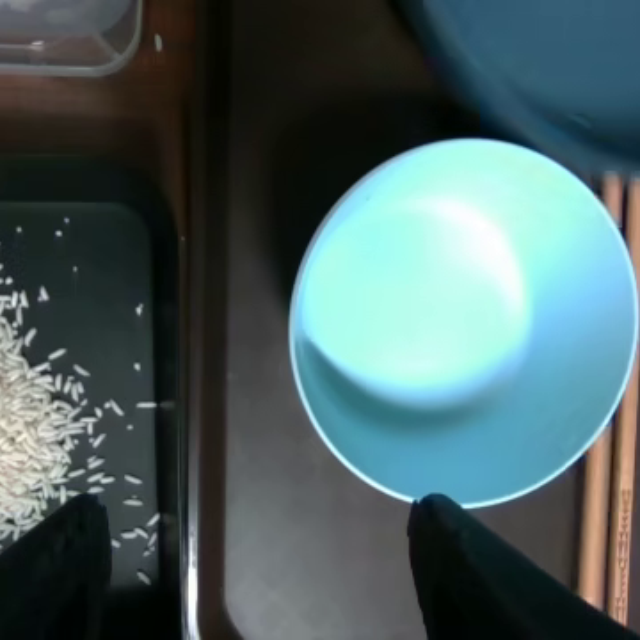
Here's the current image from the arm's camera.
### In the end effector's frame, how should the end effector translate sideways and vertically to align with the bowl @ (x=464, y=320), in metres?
0.08 m right, then 0.03 m down

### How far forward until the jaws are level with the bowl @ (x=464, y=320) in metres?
0.14 m

